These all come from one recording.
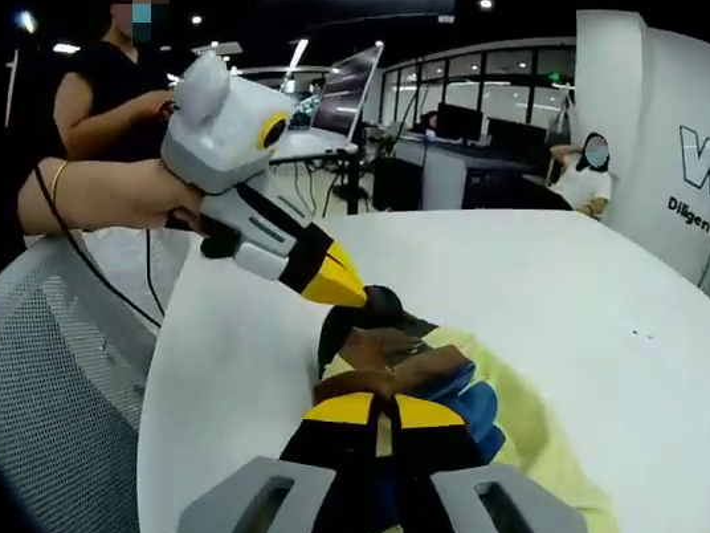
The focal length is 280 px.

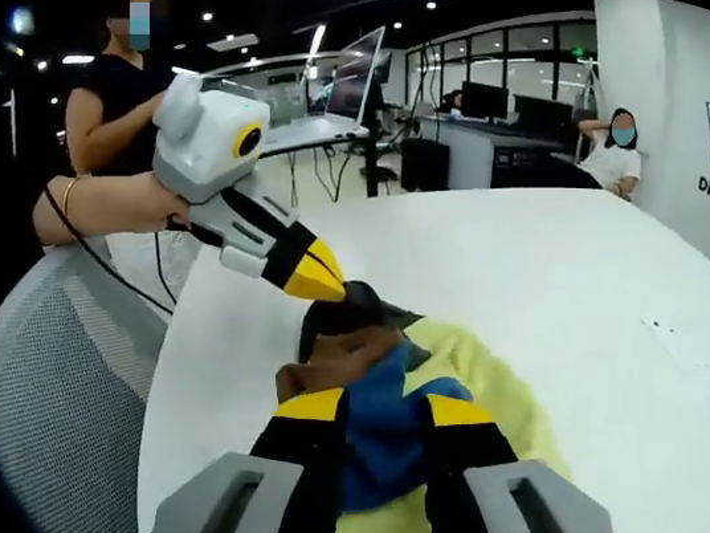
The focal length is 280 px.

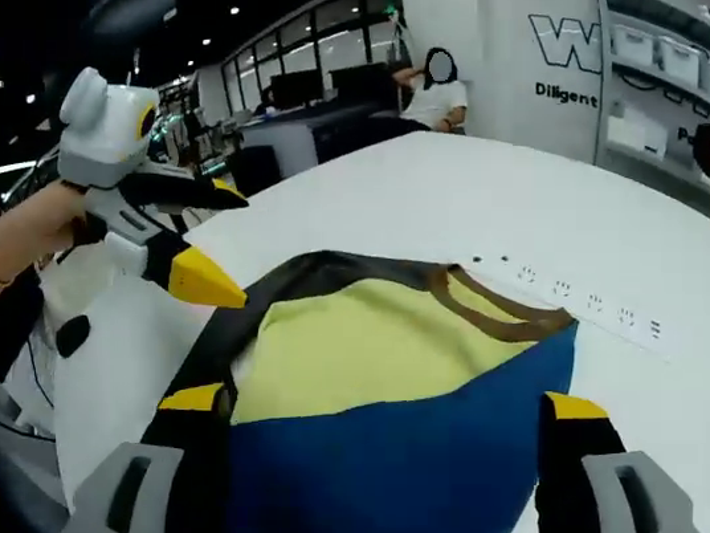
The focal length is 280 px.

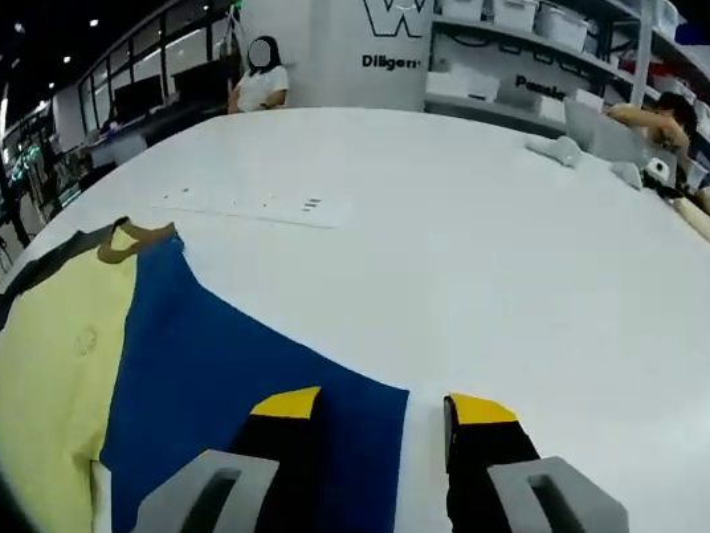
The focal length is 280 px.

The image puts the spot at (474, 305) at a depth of 17.1 cm.
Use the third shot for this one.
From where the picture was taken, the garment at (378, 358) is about 21.3 cm away.
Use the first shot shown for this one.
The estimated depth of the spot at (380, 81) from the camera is 539.3 cm.
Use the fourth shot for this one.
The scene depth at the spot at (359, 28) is 171.0 cm.
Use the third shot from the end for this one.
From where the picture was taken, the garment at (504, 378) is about 18.7 cm away.
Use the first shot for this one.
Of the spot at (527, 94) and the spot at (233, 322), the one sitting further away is the spot at (527, 94).
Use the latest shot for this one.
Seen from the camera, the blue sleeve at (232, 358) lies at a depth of 14.4 cm.
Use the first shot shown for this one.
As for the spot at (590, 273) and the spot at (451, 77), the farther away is the spot at (451, 77).
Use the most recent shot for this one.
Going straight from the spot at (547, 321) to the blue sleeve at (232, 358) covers 20.2 cm.
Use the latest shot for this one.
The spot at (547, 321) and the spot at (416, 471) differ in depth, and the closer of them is the spot at (416, 471).
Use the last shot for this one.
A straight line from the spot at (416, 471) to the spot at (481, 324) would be 9.8 cm long.
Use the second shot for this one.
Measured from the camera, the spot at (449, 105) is 244.8 cm away.
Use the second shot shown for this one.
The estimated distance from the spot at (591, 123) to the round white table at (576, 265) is 201.2 cm.
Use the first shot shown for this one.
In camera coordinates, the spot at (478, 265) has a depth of 40.3 cm.
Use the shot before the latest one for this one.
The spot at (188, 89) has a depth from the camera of 200.5 cm.
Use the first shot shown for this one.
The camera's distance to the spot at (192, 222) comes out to 18.2 cm.
